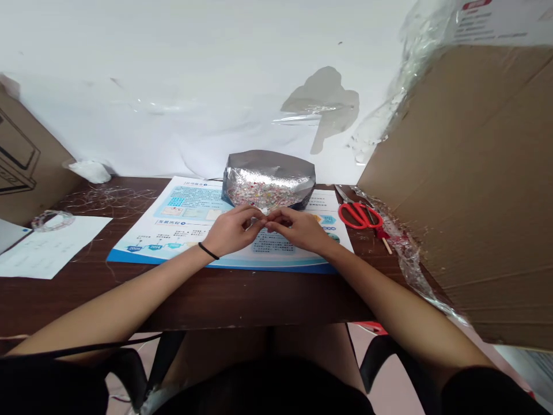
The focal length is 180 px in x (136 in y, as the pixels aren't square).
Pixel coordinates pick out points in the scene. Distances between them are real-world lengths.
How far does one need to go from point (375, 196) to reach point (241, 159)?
348 millimetres

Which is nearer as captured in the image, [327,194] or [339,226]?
[339,226]

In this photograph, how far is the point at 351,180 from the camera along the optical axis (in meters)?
0.52

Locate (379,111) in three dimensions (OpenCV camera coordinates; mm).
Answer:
(194, -240, 345)

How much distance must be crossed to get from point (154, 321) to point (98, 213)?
12.04 inches

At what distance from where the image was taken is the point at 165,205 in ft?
1.32

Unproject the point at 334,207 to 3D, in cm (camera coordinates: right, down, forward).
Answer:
(14.0, -0.2, 44.5)

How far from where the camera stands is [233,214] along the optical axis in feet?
0.93

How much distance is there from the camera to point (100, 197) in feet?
1.34

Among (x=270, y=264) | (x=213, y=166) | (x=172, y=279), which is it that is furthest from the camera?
(x=213, y=166)

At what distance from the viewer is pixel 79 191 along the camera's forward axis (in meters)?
0.42

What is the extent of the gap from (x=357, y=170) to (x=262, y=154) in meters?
0.25

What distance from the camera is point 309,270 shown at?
31.1 cm

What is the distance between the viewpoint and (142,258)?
31.1 centimetres

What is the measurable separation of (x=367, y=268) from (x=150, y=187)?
50.3 cm

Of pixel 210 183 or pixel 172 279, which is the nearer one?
pixel 172 279

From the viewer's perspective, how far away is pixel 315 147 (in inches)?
16.46

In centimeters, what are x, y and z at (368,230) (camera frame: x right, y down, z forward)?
(20.2, 6.6, 40.1)

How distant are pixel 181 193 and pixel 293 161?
0.934 ft

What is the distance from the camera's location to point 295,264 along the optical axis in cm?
30.8

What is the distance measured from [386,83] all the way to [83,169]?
0.64 meters

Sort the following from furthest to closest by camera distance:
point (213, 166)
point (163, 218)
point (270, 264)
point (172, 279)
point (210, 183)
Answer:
point (210, 183) → point (213, 166) → point (163, 218) → point (270, 264) → point (172, 279)

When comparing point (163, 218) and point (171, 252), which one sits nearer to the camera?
point (171, 252)
